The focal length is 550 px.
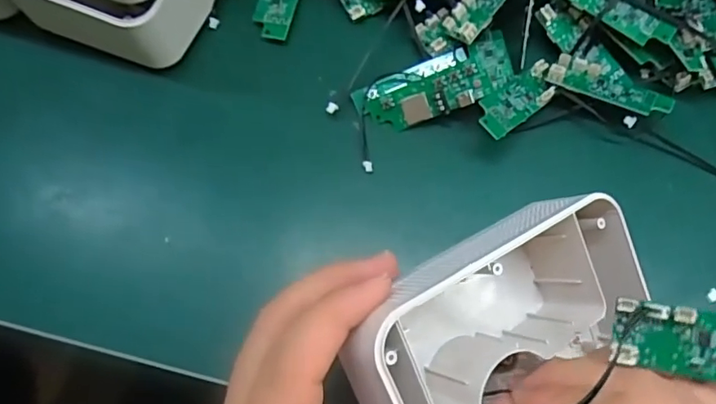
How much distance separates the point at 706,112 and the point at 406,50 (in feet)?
0.59

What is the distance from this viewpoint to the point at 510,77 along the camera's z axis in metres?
0.31

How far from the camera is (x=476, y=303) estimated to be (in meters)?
0.23

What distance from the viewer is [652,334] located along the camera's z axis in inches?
6.86

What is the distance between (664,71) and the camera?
0.996 ft

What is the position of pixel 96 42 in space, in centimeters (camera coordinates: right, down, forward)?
(-14.4, -9.0, 33.6)

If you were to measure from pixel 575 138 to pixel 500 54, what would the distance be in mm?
67

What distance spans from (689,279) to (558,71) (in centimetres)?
14.4

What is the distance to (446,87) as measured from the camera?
11.94 inches

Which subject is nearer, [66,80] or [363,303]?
[363,303]

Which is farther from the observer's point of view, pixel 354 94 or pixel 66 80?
pixel 66 80

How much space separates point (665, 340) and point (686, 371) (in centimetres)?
1.2

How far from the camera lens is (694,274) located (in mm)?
297

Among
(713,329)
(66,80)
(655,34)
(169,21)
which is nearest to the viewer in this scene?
(713,329)

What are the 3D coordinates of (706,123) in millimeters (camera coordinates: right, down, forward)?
(205, -46, 298)

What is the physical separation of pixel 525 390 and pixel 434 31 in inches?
8.71

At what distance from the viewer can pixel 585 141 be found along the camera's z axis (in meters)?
0.31

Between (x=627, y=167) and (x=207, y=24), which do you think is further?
(x=207, y=24)

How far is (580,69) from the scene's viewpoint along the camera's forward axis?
30.5 cm

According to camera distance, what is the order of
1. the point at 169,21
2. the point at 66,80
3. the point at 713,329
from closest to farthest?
the point at 713,329, the point at 169,21, the point at 66,80

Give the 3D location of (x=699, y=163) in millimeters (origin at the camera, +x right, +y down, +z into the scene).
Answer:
(196, -22, 290)

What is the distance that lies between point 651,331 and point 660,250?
0.15 meters

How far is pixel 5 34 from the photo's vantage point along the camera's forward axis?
1.186 feet
